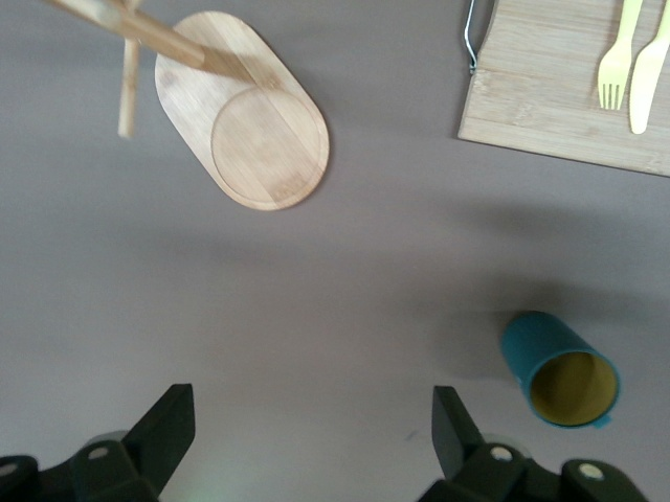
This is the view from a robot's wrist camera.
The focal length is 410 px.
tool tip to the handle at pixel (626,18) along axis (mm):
216
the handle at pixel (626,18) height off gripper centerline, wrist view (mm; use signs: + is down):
-254
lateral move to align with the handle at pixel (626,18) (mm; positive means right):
265
